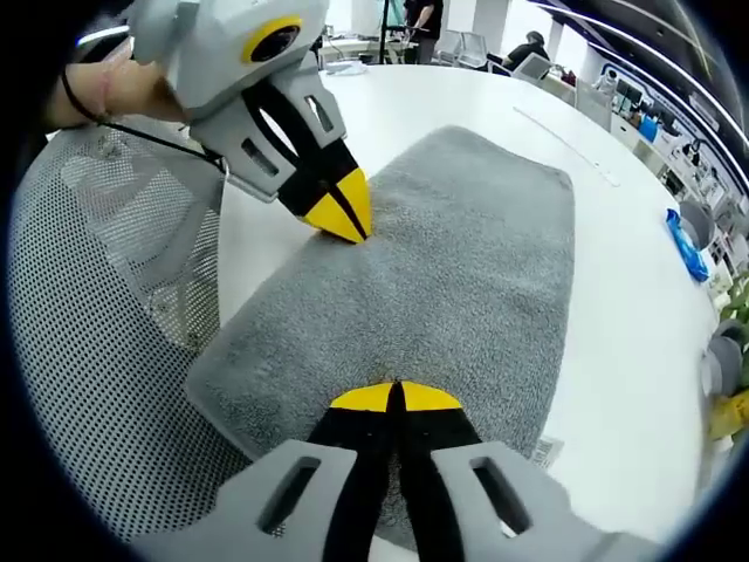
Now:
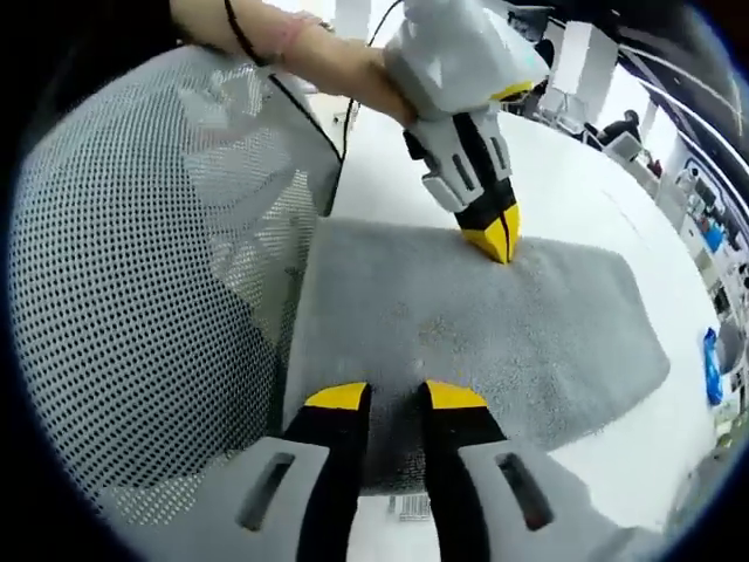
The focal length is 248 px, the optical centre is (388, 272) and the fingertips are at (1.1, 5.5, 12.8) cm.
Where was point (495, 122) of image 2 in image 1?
[315, 77]
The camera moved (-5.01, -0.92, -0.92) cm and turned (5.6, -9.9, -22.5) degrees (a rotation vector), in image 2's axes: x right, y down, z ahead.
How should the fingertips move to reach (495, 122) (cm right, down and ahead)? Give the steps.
Same point in image 1: (315, 77)
Lens distortion: too large to triangulate
Depth ≈ 15.1 cm
Right of the camera ≈ 8.2 cm
Down from the camera ≈ -11.4 cm
From the fingertips = (right, down, depth) − fingertips = (8.2, -11.4, 15.1) − (1.1, 5.5, 12.8) = (7.1, -16.9, 2.3) cm
Would closing now pinch that exact spot? no
